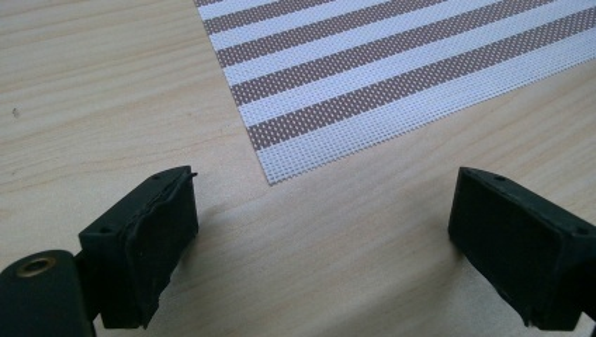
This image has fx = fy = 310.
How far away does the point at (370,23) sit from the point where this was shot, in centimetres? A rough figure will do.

15cm

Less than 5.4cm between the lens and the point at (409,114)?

Nope

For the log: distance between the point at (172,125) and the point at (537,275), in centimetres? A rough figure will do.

12cm

